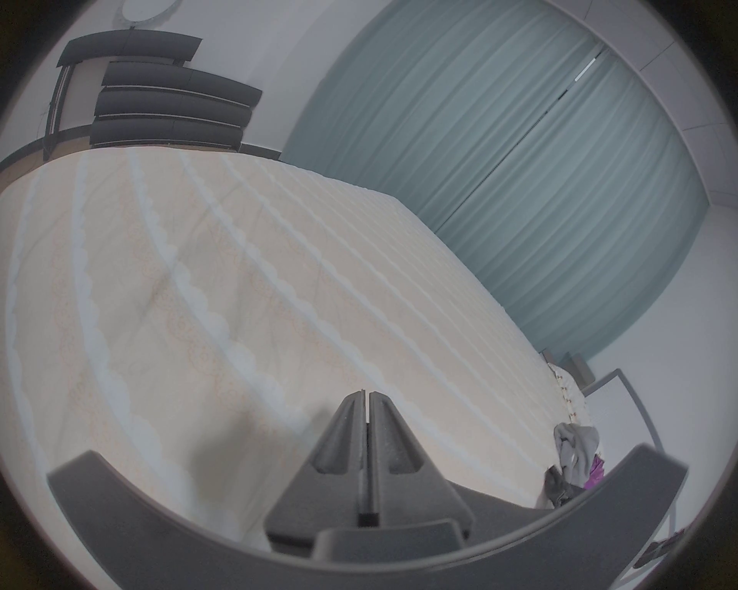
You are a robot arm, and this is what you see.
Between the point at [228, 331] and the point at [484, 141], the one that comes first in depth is the point at [228, 331].
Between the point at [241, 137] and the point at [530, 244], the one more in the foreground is the point at [530, 244].
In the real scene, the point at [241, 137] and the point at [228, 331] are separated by 205.6 cm, point to point.
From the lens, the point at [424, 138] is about 113.8 cm away.
